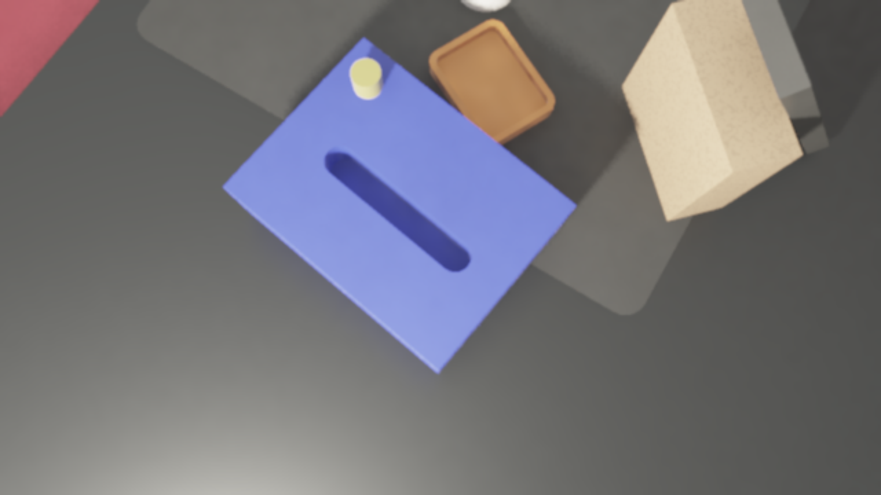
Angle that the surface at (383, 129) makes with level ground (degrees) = 0
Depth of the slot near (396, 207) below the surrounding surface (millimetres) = 27
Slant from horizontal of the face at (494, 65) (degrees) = 0
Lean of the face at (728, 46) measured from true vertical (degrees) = 90
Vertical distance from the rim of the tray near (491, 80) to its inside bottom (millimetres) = 8
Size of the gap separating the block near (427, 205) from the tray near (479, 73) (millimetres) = 11
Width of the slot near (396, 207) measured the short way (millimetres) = 21
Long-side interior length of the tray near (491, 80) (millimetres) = 76
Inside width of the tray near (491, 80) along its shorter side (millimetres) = 55
